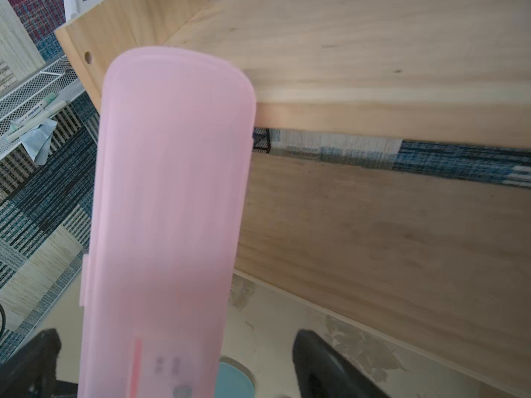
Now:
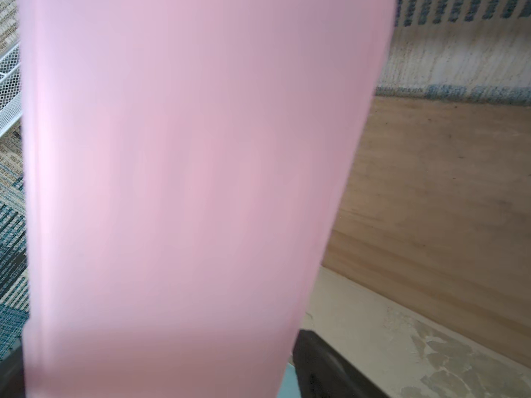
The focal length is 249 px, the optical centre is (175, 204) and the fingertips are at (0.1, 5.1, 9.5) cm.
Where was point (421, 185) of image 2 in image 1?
[305, 215]
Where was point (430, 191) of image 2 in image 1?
[309, 218]
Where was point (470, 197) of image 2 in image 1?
[331, 222]
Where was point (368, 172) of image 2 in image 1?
[274, 207]
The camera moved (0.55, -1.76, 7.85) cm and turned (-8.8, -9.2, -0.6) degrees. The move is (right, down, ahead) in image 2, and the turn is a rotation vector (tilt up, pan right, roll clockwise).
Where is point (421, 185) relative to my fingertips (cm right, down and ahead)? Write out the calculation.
Match in image 1: (305, 215)
Lens distortion: small
Without the rotation = (305, 215) rotated by (8.8, 9.2, 0.6) degrees = (362, 177)
Parallax in x = 362 − 421 = -59 px
Pixels from centre = 362 − 175 = 187 px
Depth = (focal length × move right − pixels from centre × move ahead) ÷ parallax = (249 × 0.55 − 187 × 7.85) ÷ (-59) = (136.95 − 1467.95) ÷ (-59) = -1331 ÷ (-59) = 22.6 cm
Right of the camera = (x − centre x) × depth ÷ focal length = (421 − 175) × 22.6 ÷ 249 = 22.3 cm
Down from the camera = (y − centre y) × depth ÷ focal length = (185 − 204) × 22.6 ÷ 249 = -1.7 cm
Offset = (right, down, depth) − fingertips = (22.3, -1.7, 22.6) − (0.1, 5.1, 9.5) = (22.2, -6.8, 13.1) cm
Between the fingers? no
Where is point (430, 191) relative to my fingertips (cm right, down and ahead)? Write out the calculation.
Match in image 1: (309, 218)
Lens distortion: small
Without the rotation = (309, 218) rotated by (8.8, 9.2, 0.6) degrees = (367, 181)
Parallax in x = 367 − 430 = -63 px
Pixels from centre = 367 − 175 = 192 px
Depth = (focal length × move right − pixels from centre × move ahead) ÷ parallax = (249 × 0.55 − 192 × 7.85) ÷ (-63) = (136.95 − 1507.2) ÷ (-63) = -1370.25 ÷ (-63) = 21.8 cm
Right of the camera = (x − centre x) × depth ÷ focal length = (430 − 175) × 21.8 ÷ 249 = 22.3 cm
Down from the camera = (y − centre y) × depth ÷ focal length = (191 − 204) × 21.8 ÷ 249 = -1.1 cm
Offset = (right, down, depth) − fingertips = (22.3, -1.1, 21.8) − (0.1, 5.1, 9.5) = (22.2, -6.2, 12.3) cm
Between the fingers? no
